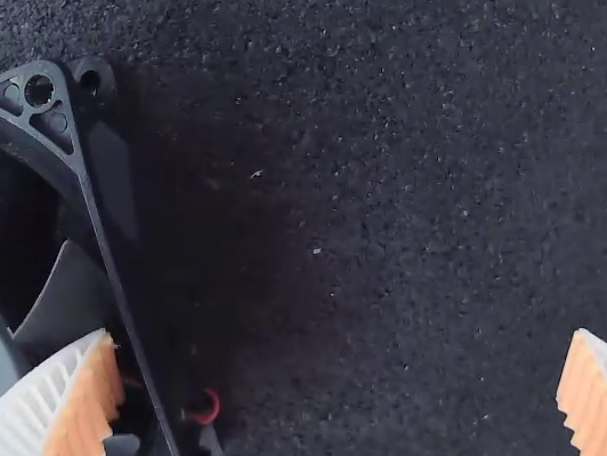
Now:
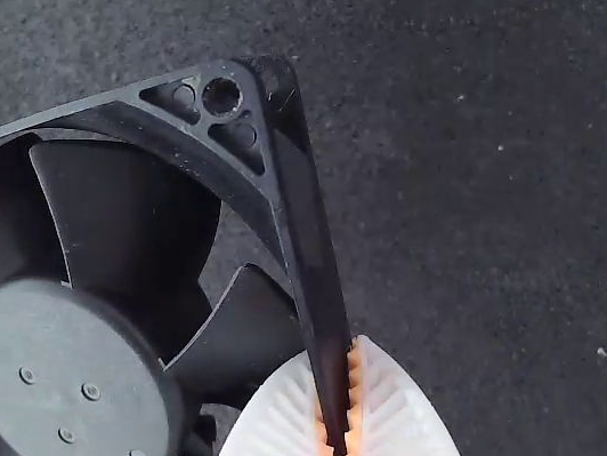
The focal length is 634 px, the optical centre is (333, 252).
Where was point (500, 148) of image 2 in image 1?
[314, 252]
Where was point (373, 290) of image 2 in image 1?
hidden
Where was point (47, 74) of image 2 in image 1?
out of view
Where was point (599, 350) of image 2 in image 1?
out of view
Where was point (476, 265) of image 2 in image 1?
[278, 411]
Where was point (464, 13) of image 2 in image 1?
[268, 34]
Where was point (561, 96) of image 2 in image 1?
[422, 170]
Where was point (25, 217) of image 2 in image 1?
out of view
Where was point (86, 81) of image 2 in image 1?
out of view
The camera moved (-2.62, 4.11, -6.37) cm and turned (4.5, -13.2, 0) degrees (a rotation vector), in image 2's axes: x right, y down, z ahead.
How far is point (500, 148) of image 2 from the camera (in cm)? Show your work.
Match in image 1: (314, 252)
Lens distortion: too large to triangulate
Depth ≈ 18.3 cm
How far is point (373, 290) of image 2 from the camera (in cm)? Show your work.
Match in image 1: hidden, so can't triangulate
Depth ≈ 20.1 cm
